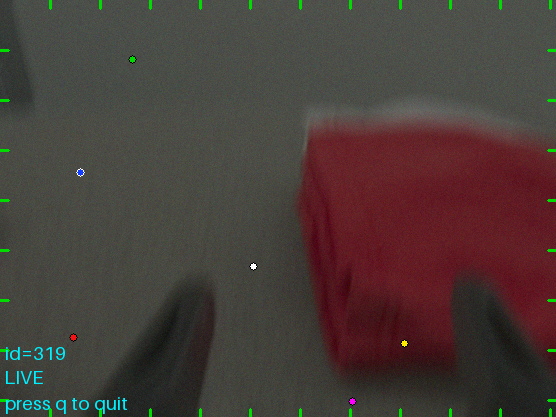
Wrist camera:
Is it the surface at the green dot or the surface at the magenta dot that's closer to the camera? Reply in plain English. The surface at the magenta dot sits closer.
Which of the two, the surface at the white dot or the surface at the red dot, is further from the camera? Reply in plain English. The surface at the white dot is further away.
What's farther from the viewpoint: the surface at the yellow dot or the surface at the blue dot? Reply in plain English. That's the surface at the blue dot.
